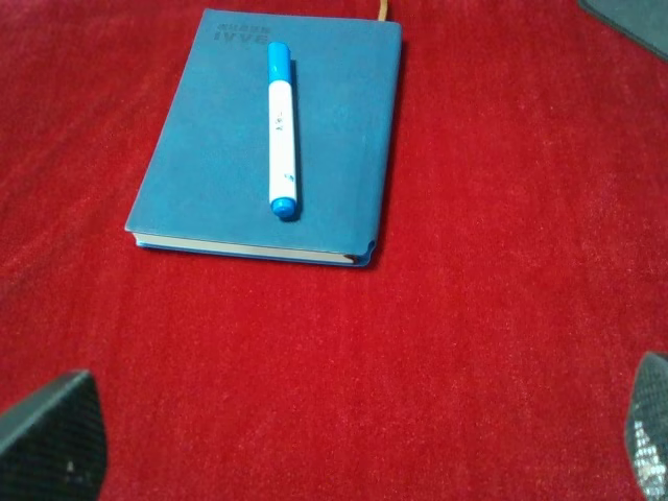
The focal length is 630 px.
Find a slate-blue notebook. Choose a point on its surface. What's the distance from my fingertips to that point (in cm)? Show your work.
Where the fingertips would meet: pixel (357, 409), depth ≈ 12.4 cm
Slate-blue notebook: pixel (203, 198), depth ≈ 39.4 cm
Forward = object depth − fingertip depth = 39.4 − 12.4 = 27.0 cm
Right of the fingertips ≈ -8.9 cm
Down from the fingertips ≈ -6.5 cm
Distance = √(forward² + right² + down²) = √(27.0² + (-8.9)² + (-6.5)²) = 29.2 cm
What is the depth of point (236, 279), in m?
0.382
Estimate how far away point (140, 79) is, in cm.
47.3
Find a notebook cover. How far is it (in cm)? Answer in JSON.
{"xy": [641, 20], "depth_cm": 48.6}
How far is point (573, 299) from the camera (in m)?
0.369
